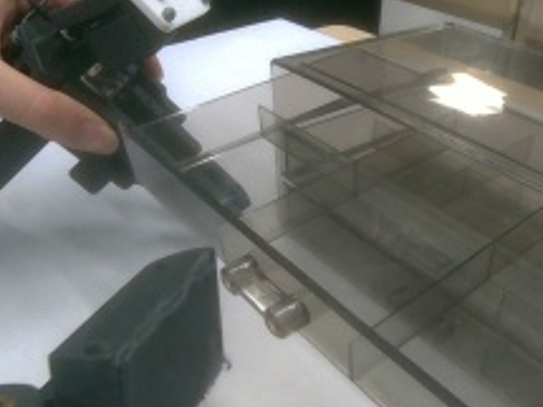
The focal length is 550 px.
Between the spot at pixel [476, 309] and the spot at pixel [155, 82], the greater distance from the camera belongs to the spot at pixel [155, 82].
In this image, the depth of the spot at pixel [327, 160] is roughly 268 mm.
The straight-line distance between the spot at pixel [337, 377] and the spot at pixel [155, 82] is 197 mm.
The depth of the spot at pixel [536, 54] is 284 mm.
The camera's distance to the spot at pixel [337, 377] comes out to 244 mm.
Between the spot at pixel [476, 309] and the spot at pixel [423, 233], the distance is 40 mm.
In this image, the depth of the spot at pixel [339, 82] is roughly 260 mm.
